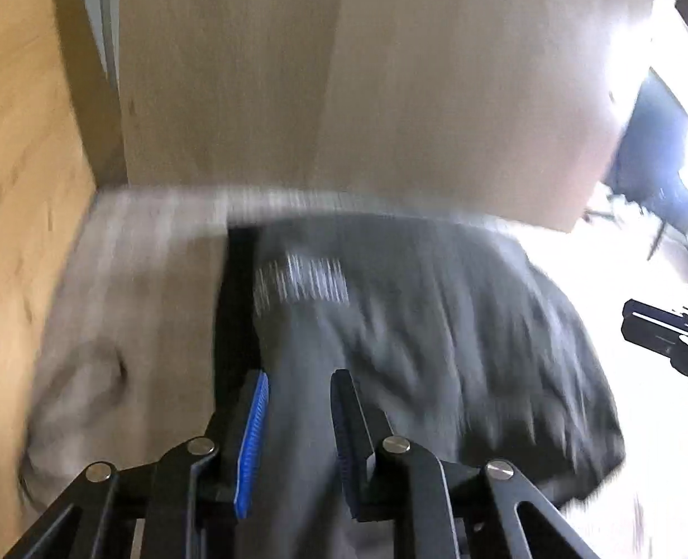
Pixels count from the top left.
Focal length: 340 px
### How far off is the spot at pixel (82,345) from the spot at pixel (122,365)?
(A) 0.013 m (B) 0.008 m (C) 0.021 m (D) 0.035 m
(D)

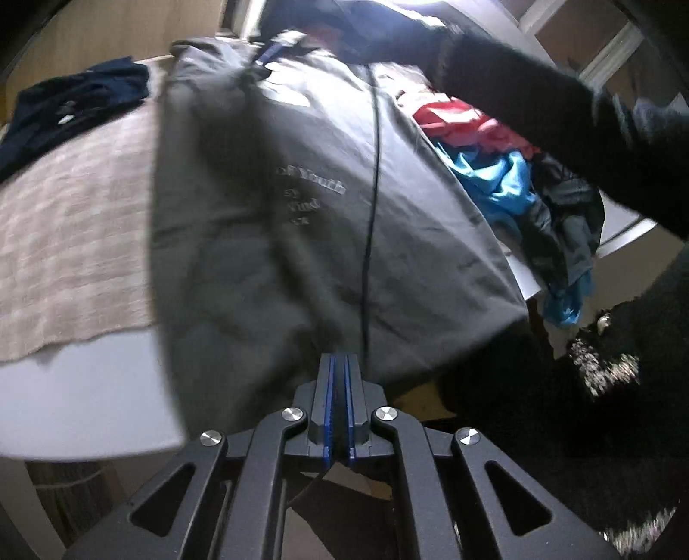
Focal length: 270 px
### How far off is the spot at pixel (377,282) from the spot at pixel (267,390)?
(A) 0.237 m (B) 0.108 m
(B)

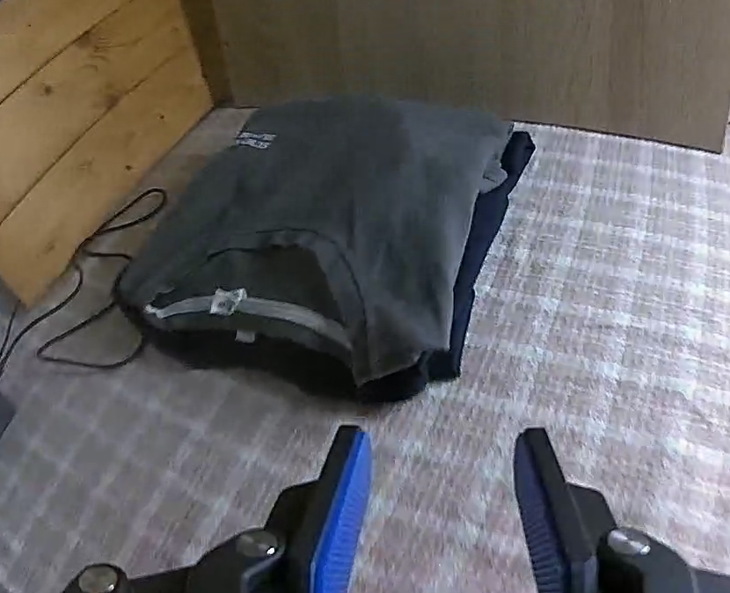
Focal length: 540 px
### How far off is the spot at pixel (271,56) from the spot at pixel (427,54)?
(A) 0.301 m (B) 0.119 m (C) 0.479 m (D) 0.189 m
(D)

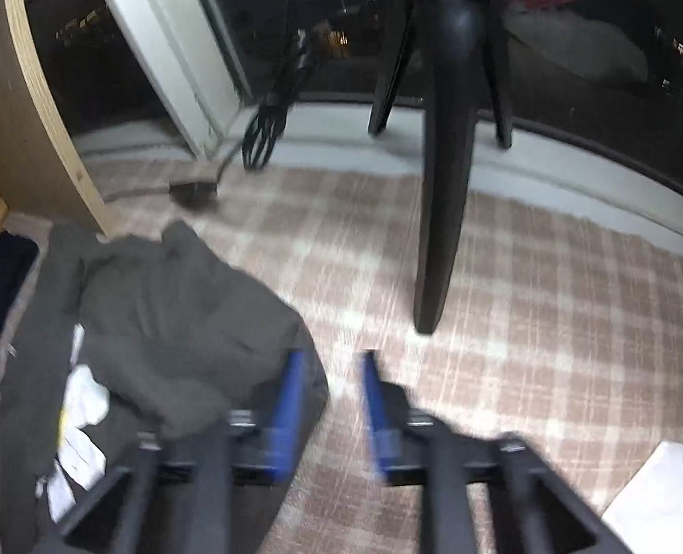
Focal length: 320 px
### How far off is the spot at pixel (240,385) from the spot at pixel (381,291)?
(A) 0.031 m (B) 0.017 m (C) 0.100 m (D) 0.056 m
(C)

